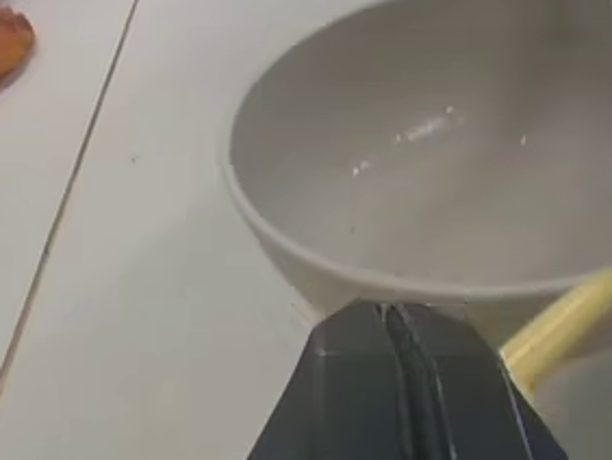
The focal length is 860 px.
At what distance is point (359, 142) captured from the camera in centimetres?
27.6

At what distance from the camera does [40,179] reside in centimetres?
43.5

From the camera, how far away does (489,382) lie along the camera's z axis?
0.07m

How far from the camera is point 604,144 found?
10.09 inches

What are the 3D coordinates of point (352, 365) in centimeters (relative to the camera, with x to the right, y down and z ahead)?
(0.4, 1.2, 7.2)

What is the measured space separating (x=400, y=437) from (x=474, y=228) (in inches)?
7.75

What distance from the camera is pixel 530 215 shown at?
10.11 inches

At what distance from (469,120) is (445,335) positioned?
210 mm

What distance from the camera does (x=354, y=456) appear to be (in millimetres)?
63

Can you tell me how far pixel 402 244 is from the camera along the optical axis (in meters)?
0.26

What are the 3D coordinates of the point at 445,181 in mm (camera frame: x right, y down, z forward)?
(44, -15, 270)

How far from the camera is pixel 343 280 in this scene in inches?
7.64

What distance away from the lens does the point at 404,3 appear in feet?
0.90

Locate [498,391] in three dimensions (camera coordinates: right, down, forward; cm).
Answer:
(1.6, 1.3, 7.0)

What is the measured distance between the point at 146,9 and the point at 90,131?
0.11 m
